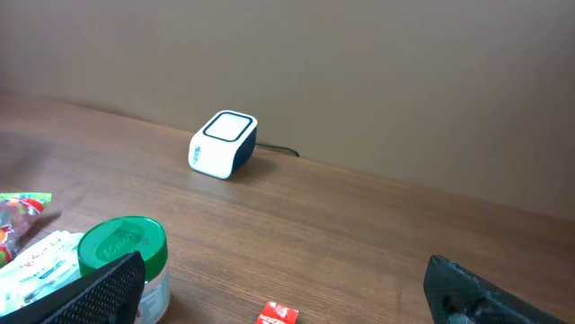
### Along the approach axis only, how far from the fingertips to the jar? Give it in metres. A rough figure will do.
0.13 meters

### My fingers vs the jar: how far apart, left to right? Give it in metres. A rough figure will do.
left by 0.13 meters

